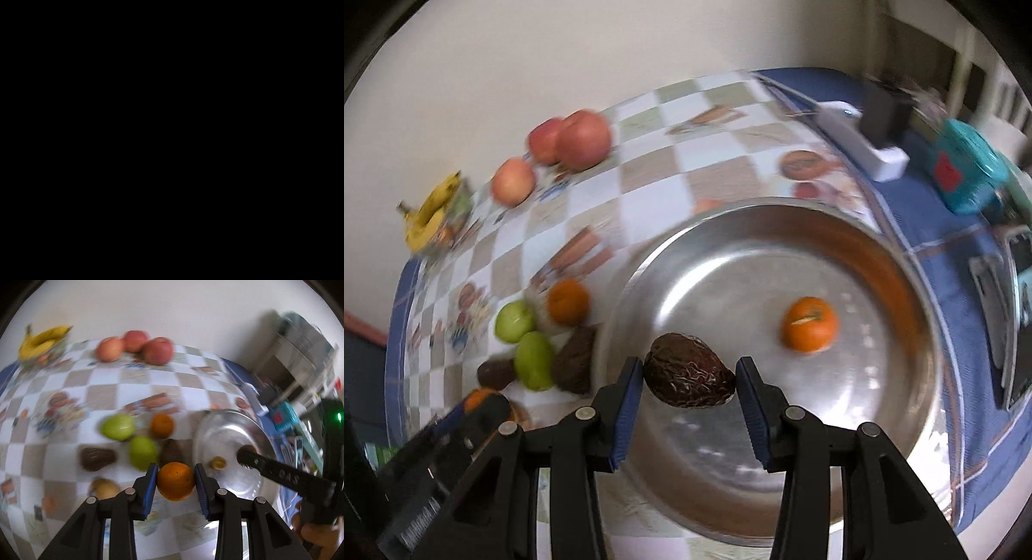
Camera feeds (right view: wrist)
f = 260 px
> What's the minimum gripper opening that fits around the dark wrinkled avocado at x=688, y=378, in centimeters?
3.9 cm
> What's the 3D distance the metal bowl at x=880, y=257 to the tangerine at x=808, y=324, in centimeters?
7.9 cm
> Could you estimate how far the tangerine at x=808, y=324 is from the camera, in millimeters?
143 mm
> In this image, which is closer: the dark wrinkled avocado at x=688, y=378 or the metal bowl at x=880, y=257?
the dark wrinkled avocado
